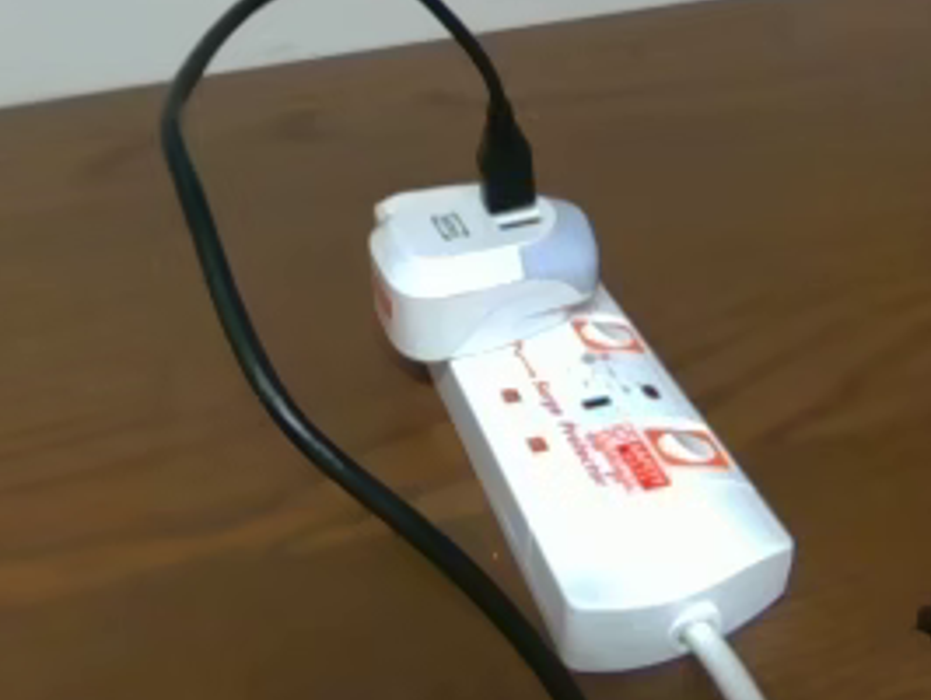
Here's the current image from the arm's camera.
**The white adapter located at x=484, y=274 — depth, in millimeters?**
The white adapter located at x=484, y=274 sits about 341 mm away.

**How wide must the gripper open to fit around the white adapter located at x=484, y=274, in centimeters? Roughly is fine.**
Just about 7 cm.

